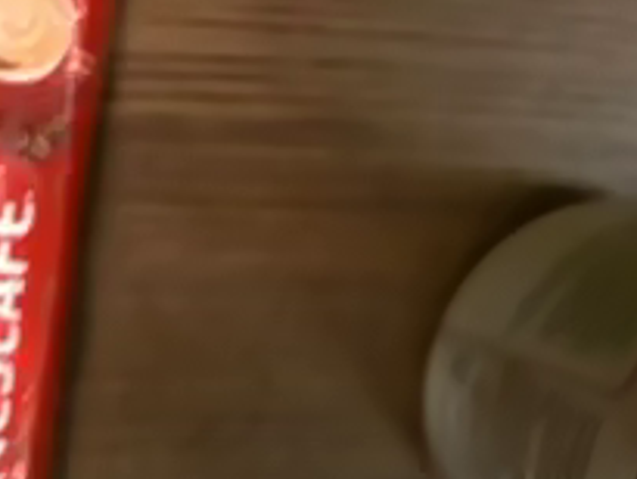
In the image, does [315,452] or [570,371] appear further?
[315,452]

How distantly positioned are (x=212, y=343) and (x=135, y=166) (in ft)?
0.113

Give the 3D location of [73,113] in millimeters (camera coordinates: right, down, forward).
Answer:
(-38, -19, 151)

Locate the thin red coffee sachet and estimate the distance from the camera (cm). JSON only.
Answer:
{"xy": [20, 144], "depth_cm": 14.7}

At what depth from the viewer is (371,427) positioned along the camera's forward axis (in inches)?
7.54

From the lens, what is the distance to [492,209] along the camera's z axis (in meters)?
0.191

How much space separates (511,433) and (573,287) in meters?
0.024

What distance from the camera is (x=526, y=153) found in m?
0.191

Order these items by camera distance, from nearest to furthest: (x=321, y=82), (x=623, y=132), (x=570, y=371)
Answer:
(x=570, y=371), (x=321, y=82), (x=623, y=132)

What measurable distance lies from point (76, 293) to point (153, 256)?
0.015m

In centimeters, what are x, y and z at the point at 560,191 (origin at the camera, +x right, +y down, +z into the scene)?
(4.3, -0.9, 19.5)

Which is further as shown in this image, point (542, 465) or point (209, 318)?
point (209, 318)

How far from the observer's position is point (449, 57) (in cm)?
18.2

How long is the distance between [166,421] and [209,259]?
0.030 metres

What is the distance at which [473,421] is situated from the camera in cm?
17.1

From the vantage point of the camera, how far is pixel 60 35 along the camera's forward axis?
5.83 inches

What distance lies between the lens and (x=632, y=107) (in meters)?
0.197

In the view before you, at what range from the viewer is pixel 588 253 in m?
0.165
